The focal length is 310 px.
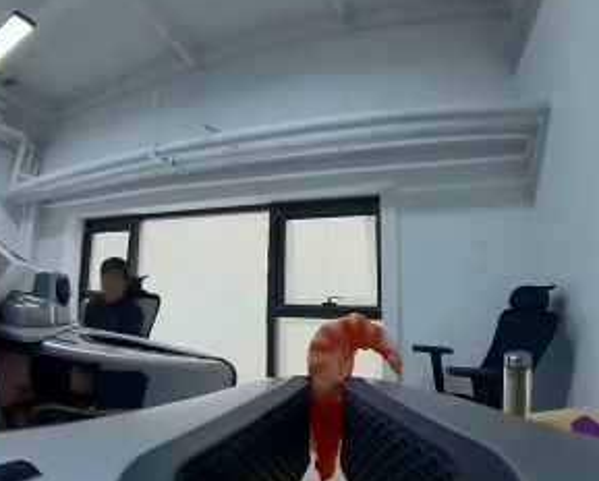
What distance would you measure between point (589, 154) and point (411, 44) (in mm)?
1574

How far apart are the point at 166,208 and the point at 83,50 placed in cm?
182.6

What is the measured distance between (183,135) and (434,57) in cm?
213.5

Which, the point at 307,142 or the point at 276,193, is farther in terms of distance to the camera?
the point at 276,193

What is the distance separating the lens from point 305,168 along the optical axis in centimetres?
231.3

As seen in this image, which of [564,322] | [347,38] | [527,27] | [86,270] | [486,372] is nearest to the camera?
[486,372]

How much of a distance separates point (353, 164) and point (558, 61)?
142.8cm

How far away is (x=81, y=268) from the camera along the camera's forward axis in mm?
3468

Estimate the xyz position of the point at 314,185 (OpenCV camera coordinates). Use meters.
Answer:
(0.104, -0.407, 2.300)

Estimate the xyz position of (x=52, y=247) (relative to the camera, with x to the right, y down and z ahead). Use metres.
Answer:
(-3.043, 0.102, 3.401)

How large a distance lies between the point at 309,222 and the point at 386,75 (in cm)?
129.5

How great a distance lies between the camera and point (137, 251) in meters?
3.232

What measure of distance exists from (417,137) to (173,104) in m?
2.221

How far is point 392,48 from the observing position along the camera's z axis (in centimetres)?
208.3

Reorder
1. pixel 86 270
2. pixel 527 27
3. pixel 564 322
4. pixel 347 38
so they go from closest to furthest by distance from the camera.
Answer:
pixel 564 322
pixel 527 27
pixel 347 38
pixel 86 270

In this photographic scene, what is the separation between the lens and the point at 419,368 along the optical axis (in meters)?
1.870

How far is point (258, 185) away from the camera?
2.475m

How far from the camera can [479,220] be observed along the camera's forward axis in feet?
6.052

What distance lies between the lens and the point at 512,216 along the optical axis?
5.798ft

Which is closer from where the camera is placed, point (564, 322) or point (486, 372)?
point (486, 372)

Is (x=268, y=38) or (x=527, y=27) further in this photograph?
(x=268, y=38)

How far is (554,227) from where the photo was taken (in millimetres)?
1438

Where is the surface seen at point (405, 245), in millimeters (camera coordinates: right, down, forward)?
(700, 36, 2008)
